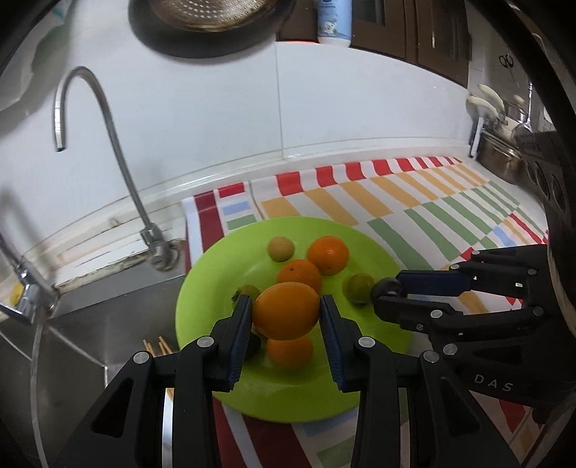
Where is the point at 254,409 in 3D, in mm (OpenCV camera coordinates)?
(-21, 114, 122)

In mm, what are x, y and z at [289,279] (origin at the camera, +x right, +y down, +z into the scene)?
(3, 30, 188)

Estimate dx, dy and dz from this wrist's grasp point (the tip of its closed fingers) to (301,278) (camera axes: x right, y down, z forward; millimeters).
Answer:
(14, -6, 56)

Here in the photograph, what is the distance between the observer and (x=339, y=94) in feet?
1.019

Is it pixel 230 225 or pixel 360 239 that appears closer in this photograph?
pixel 360 239

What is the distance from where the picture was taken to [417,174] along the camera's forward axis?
0.407 m

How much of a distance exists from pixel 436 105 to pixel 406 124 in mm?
140

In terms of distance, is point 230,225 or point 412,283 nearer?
point 412,283

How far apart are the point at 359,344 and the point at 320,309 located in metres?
0.037

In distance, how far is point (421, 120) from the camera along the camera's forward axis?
1.333 ft

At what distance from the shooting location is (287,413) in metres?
0.120

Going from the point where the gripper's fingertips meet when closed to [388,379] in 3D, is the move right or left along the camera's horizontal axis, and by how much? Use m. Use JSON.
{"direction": "right", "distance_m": 0.033}

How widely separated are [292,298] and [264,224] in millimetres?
173

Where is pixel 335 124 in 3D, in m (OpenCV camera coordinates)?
(0.089, -0.216, 0.349)

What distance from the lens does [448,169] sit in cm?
44.3

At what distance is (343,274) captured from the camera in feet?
0.729

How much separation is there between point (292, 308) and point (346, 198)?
27.4 centimetres

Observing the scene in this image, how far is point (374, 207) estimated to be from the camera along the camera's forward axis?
31.9 centimetres

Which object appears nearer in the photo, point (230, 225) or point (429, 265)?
point (429, 265)

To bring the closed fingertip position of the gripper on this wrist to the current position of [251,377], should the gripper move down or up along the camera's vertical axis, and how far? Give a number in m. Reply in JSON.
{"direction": "down", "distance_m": 0.066}

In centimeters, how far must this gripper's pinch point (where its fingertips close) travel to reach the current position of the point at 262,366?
7.0

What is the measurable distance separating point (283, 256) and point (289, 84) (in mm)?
261

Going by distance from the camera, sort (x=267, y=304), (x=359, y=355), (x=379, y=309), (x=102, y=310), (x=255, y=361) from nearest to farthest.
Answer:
1. (x=359, y=355)
2. (x=267, y=304)
3. (x=379, y=309)
4. (x=255, y=361)
5. (x=102, y=310)

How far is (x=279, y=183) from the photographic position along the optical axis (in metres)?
0.355

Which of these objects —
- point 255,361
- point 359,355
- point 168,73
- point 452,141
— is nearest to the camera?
point 359,355

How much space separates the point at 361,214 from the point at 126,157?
0.359m

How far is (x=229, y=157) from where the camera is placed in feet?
1.050
